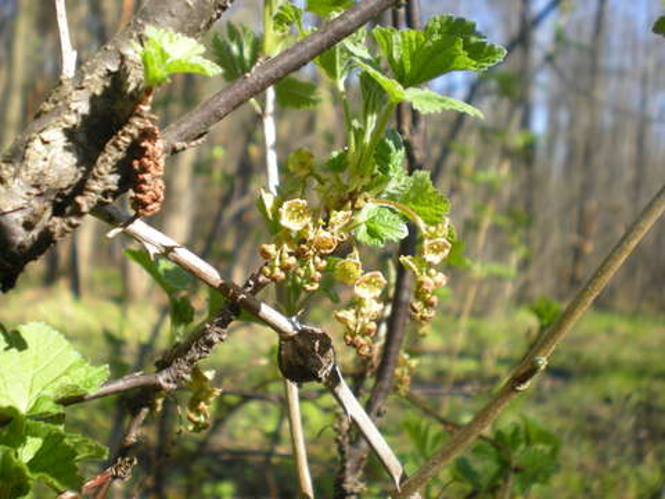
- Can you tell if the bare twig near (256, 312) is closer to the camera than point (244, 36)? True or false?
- true
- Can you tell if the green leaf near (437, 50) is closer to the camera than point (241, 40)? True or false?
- true
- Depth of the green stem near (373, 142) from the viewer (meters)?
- 0.281 m
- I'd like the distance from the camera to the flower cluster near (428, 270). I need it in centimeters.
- 28.7 cm
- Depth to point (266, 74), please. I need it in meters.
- 0.270 m
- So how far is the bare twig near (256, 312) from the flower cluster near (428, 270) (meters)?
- 0.051 m
